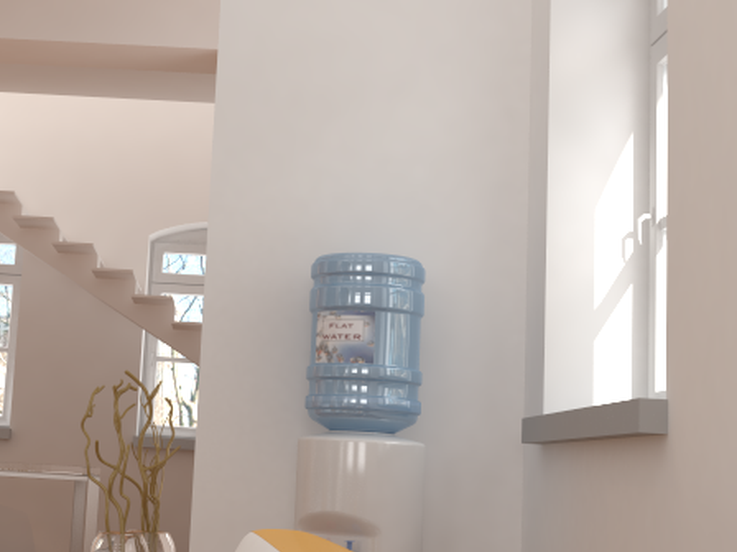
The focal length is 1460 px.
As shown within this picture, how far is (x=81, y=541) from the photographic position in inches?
402

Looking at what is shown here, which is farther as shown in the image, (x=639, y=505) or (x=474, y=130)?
(x=474, y=130)

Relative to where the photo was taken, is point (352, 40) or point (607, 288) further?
point (352, 40)

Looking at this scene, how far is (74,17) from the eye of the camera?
25.1 feet

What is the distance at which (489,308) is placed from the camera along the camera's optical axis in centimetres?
517

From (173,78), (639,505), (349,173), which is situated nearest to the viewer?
(639,505)

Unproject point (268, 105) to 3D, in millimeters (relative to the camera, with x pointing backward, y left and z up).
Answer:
(-5191, 354, 608)

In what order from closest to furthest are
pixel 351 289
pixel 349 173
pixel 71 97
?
pixel 351 289, pixel 349 173, pixel 71 97

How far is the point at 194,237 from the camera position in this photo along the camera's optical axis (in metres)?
11.9

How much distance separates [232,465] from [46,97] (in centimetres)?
720

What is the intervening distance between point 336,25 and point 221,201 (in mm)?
767

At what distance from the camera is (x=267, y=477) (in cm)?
502

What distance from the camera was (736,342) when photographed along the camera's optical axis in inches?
122

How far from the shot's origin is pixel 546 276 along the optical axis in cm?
490

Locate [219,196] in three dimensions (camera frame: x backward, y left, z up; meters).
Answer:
(-5.13, 0.52, 0.28)

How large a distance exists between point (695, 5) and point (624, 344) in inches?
65.5

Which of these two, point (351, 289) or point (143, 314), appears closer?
point (351, 289)

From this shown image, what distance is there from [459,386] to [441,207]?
0.63 m

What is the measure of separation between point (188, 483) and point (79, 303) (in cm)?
165

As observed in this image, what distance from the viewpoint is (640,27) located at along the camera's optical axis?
5041 millimetres

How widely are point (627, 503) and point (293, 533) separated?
128 centimetres

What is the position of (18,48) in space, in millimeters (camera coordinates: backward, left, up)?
(-7783, 1904, 1245)

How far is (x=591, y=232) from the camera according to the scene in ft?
16.2
